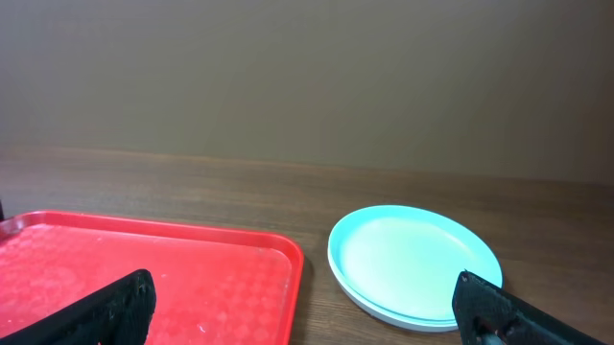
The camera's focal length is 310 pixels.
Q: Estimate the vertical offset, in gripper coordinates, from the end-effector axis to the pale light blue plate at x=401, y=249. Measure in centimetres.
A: Go 17.6 centimetres down.
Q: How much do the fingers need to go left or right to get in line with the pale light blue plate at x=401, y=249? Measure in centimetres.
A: Roughly 11.9 centimetres to the right.
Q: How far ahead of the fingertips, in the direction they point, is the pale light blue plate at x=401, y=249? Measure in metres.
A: Around 0.238 metres to go.
